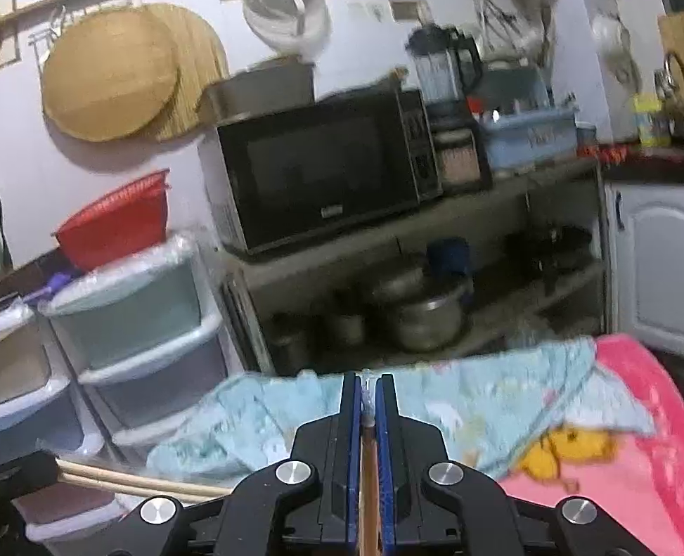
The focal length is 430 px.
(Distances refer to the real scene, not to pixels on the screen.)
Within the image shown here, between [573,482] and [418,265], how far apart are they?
0.777m

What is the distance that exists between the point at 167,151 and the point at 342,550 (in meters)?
1.154

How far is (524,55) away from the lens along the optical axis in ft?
4.037

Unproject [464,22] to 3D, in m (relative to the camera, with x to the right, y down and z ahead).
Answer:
(0.436, -0.940, 1.341)

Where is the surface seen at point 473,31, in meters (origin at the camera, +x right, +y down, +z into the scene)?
(0.475, -0.919, 1.361)

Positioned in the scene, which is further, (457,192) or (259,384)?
(457,192)

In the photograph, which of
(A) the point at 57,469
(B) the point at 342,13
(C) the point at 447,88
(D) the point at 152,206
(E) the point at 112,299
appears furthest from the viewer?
(B) the point at 342,13

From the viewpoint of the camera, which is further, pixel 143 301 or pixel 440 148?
pixel 440 148

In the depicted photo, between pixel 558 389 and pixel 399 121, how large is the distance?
632mm

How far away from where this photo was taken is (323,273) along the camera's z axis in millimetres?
1289

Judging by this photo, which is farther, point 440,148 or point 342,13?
point 342,13

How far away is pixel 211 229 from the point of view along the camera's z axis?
1.133m

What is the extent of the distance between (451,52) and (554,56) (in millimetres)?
835

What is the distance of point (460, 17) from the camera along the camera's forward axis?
1.333 metres

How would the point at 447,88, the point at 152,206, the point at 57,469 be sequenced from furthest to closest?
the point at 447,88, the point at 152,206, the point at 57,469

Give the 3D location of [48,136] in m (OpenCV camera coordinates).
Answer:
(-0.780, -0.372, 0.901)

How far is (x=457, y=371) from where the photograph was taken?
2.272 ft

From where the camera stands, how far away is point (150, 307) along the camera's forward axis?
78.8 centimetres

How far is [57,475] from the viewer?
160mm

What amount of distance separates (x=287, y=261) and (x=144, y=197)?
0.314 m

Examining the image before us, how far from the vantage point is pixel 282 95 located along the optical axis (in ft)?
2.665

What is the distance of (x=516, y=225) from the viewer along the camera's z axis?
1.556 m

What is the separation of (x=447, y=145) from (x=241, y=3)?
731mm
